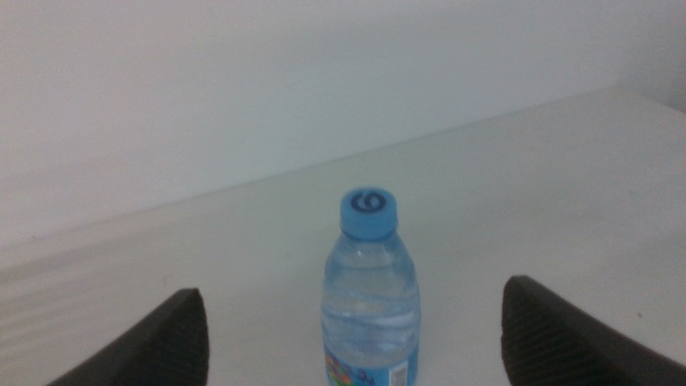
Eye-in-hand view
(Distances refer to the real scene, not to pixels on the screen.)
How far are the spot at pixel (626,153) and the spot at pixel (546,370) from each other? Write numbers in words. Sixty-four centimetres
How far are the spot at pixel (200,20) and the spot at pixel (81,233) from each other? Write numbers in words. Twenty-seven centimetres
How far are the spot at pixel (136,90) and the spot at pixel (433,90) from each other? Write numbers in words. Thirty-six centimetres
